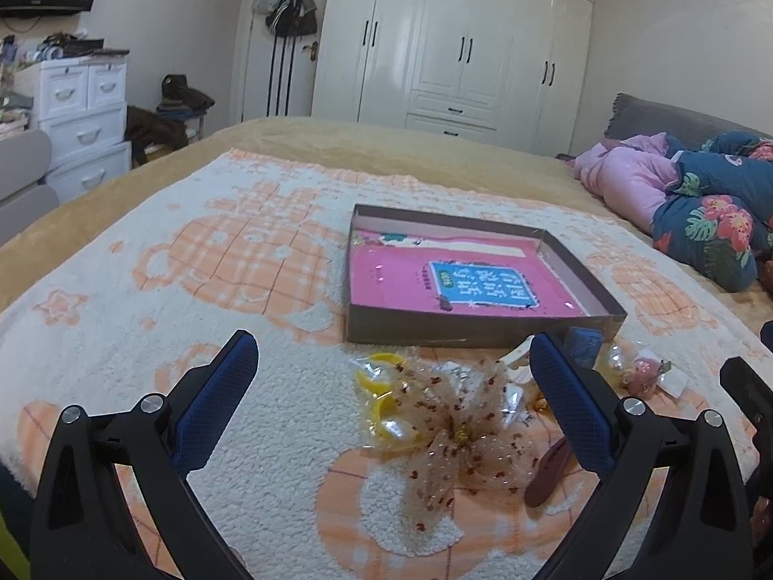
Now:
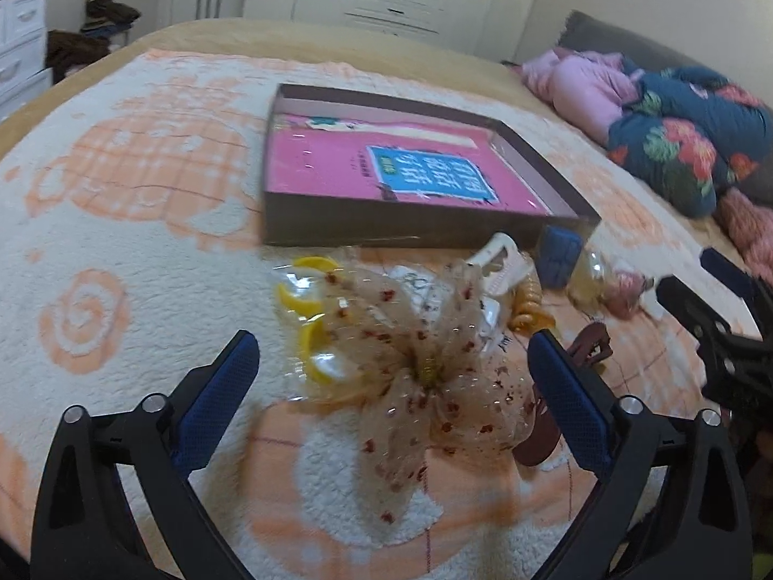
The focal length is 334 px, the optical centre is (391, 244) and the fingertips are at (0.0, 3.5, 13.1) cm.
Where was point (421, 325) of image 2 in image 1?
[458, 401]
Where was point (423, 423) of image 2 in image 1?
[454, 466]
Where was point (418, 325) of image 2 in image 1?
[456, 401]
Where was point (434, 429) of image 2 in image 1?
[462, 472]
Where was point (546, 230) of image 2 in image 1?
[571, 331]
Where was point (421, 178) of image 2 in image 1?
[473, 289]
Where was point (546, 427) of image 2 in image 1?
[547, 476]
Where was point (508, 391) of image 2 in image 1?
[519, 450]
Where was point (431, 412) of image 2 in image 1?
[461, 462]
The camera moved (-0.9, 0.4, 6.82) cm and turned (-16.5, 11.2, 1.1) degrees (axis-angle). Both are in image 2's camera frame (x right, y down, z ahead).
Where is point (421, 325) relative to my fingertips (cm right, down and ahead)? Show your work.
Same point in image 1: (458, 401)
Lens distortion: too large to triangulate
Estimated depth: about 12.7 cm
Right of the camera = (x - centre x) * depth / focal length = (421 - 391) * 12.7 / 334 = 1.1 cm
Down from the camera = (y - centre y) * depth / focal length = (325 - 244) * 12.7 / 334 = 3.1 cm
From the fingertips = (right, down, depth) - fingertips = (1.1, 3.1, 12.7) - (0.0, 3.5, 13.1) = (1.1, -0.4, -0.4) cm
Would closing now pinch that exact spot? yes
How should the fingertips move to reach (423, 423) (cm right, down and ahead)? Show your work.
Same point in image 1: (454, 466)
Lens distortion: too large to triangulate
Estimated depth: about 11.6 cm
Right of the camera: about 1.3 cm
Down from the camera: about 7.0 cm
From the fingertips = (right, down, depth) - fingertips = (1.3, 7.0, 11.6) - (0.0, 3.5, 13.1) = (1.3, 3.5, -1.5) cm
Would closing now pinch that exact spot? no
